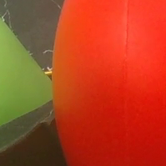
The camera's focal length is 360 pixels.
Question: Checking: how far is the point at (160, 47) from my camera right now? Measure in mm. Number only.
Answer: 68

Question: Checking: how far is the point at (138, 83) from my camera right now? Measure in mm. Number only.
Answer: 70

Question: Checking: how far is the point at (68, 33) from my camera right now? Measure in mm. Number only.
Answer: 84

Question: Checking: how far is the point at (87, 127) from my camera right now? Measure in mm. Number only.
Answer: 83

